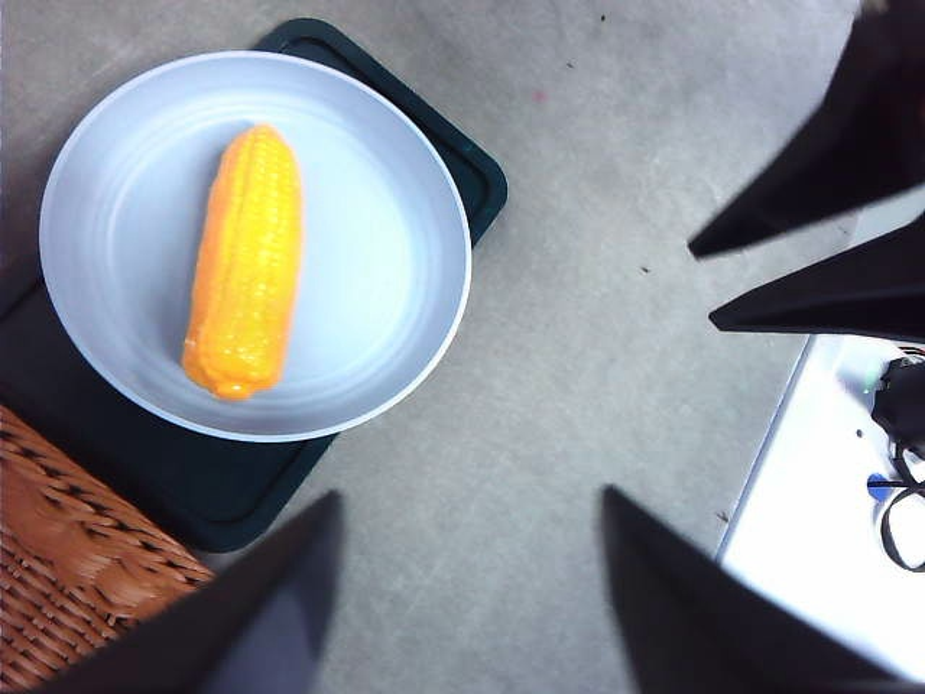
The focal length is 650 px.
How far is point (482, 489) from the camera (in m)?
0.36
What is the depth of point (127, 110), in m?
0.33
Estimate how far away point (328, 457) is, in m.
0.34
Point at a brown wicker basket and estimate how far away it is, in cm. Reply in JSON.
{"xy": [91, 567], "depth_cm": 26.9}
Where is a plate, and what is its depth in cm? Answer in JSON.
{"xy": [386, 256], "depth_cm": 37.4}
